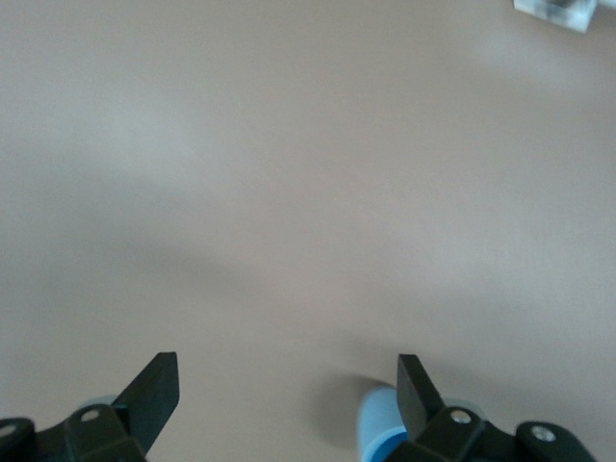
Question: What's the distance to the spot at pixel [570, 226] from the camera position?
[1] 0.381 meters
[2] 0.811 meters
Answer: [1] 0.381 meters

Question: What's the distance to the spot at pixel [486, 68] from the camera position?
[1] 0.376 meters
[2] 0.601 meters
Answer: [1] 0.376 meters

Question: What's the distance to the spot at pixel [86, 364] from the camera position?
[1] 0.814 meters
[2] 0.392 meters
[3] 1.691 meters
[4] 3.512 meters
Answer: [2] 0.392 meters

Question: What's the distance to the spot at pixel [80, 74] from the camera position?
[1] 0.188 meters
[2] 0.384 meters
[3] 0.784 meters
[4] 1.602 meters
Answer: [2] 0.384 meters

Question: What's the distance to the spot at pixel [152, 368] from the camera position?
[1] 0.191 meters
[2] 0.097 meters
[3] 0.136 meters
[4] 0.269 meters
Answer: [3] 0.136 meters

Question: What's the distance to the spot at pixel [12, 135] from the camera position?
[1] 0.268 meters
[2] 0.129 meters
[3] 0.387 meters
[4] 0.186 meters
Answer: [3] 0.387 meters

